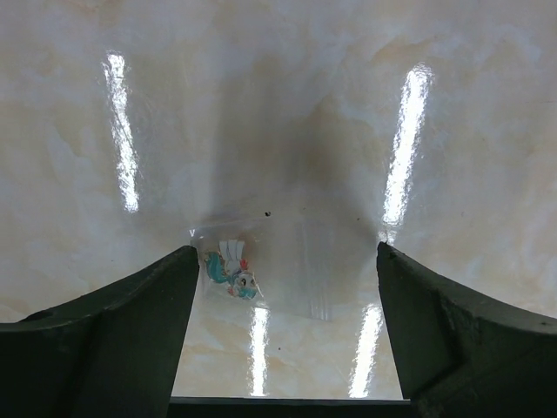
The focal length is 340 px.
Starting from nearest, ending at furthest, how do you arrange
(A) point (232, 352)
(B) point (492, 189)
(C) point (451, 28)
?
1. (C) point (451, 28)
2. (B) point (492, 189)
3. (A) point (232, 352)

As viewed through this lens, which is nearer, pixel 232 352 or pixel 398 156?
pixel 398 156

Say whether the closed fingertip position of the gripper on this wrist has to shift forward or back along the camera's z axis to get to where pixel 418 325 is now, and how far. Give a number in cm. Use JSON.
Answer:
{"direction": "back", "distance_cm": 5.0}

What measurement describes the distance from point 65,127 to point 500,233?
19.1 cm

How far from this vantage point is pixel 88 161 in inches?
5.36

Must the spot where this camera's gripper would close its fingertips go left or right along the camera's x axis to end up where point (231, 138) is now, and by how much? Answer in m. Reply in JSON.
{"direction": "left", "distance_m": 0.021}

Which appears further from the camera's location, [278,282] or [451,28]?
[278,282]

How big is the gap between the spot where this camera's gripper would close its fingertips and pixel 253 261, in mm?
17

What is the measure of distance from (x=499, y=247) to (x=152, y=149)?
6.32 inches

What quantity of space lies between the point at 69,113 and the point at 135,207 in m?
0.043

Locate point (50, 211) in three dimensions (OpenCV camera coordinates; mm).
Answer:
(-99, 1, 144)

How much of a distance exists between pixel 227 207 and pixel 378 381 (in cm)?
13.1

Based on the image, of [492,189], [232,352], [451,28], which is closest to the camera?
[451,28]

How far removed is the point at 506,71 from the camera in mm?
128

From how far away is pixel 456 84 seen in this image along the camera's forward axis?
13.0cm

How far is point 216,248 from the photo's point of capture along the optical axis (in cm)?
15.3

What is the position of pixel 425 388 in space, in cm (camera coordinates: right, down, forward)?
(4.0, 5.0, 9.5)

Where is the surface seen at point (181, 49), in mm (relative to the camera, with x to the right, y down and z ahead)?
(-37, -58, 122)

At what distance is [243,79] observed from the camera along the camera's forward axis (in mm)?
127

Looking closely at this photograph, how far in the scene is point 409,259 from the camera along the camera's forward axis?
4.85 inches

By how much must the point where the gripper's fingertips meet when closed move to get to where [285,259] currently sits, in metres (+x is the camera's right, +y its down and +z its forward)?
(0.000, 0.004, 0.007)

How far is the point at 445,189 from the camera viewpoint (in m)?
0.146

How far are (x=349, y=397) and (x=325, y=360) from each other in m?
0.033

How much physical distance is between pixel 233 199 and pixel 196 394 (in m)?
0.118

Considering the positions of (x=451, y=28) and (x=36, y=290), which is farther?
(x=36, y=290)

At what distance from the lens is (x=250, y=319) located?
0.168 meters

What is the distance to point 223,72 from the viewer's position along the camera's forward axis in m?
0.125
